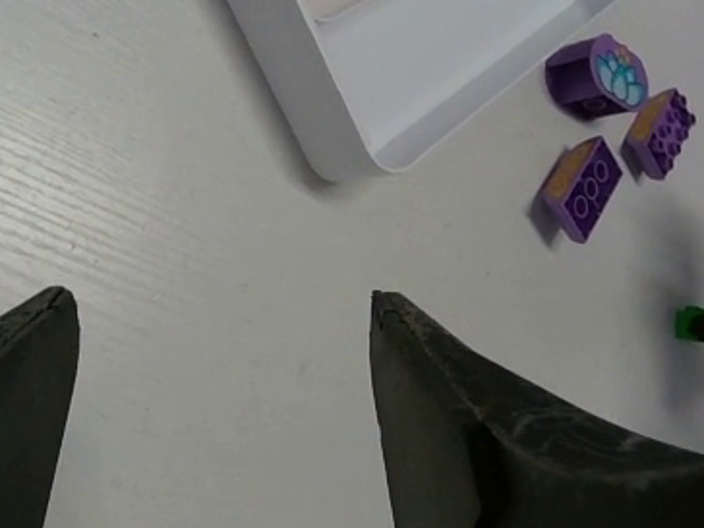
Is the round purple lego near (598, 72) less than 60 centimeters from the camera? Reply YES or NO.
YES
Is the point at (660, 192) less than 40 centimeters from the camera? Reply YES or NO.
NO
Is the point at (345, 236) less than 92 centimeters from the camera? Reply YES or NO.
YES
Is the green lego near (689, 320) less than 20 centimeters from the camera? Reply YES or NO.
NO
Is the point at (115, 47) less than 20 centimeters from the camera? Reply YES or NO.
NO
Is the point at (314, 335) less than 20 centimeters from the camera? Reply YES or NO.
NO
